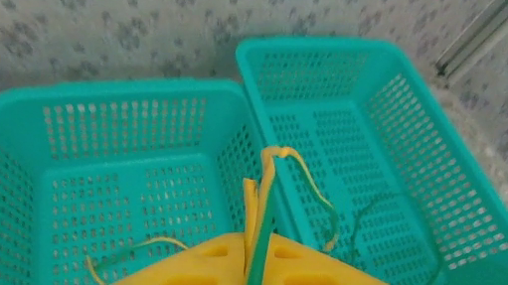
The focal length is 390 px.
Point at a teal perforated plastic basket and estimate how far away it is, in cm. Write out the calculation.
Pixel: (425, 224)
Opposite edges: (337, 207), (454, 130)
Size in the image = √((454 - 337)² + (207 - 130)²) = 140 px
True size ≈ 17.4 cm
Distance from the camera = focal length × true size / size in the image = 390 × 17.4 / 140 = 48.5 cm
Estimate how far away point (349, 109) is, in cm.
59.9
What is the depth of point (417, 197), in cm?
51.5
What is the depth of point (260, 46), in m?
0.472
